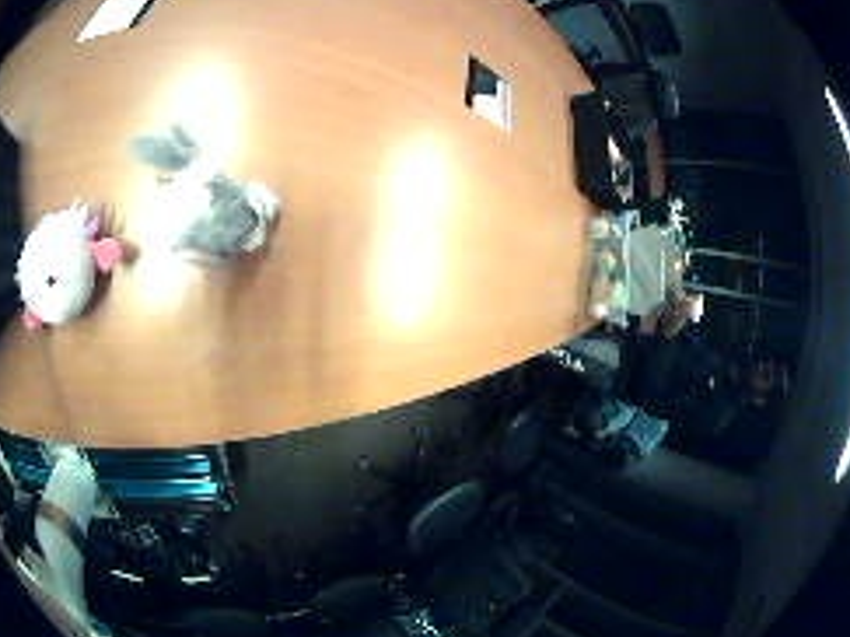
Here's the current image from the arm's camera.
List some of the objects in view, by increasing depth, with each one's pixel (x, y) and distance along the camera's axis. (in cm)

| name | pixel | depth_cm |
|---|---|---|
| white plush toy | [201, 211] | 20.3 |
| white paper sheet | [494, 106] | 49.3 |
| black bag | [603, 180] | 69.4 |
| black office chair | [449, 516] | 116.3 |

